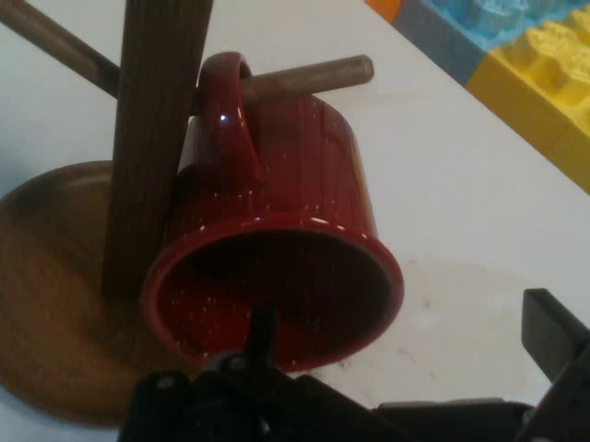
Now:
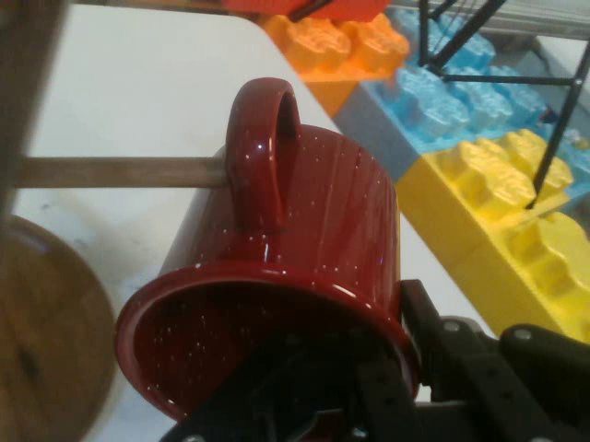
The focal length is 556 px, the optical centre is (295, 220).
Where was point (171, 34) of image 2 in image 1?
out of view
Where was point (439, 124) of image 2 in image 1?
[499, 17]
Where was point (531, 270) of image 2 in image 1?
out of view
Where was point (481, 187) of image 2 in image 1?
[556, 72]
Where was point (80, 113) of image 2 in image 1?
hidden
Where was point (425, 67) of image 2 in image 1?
out of view
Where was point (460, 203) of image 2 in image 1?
[536, 93]
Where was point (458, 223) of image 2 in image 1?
[537, 114]
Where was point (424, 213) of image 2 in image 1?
[499, 111]
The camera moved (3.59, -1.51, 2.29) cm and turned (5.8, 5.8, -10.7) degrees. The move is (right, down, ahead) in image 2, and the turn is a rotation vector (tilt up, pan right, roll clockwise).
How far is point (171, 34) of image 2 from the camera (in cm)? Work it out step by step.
Same point in image 1: out of view, so can't triangulate
Estimated depth: about 51.4 cm
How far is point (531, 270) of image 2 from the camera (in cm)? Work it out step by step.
Same point in image 1: out of view, so can't triangulate
Estimated depth: about 75.4 cm
